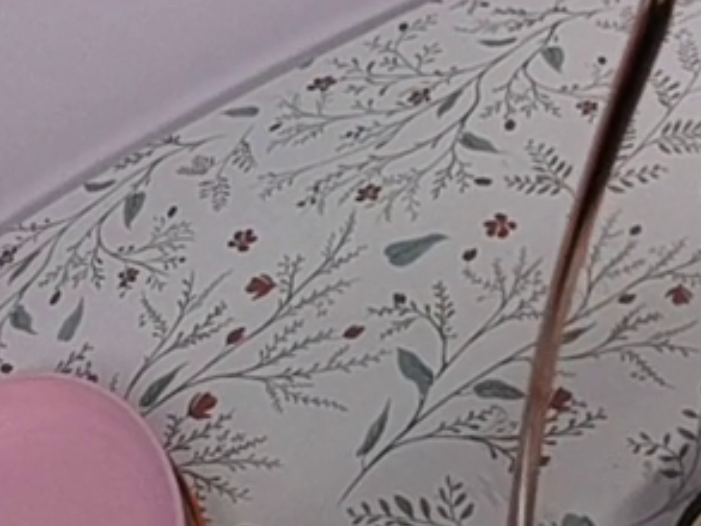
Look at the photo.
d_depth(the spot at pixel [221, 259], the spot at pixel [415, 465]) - 4.7 in.
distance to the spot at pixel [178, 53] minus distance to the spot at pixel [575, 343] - 8.4 in.
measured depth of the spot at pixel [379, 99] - 20.2 in.
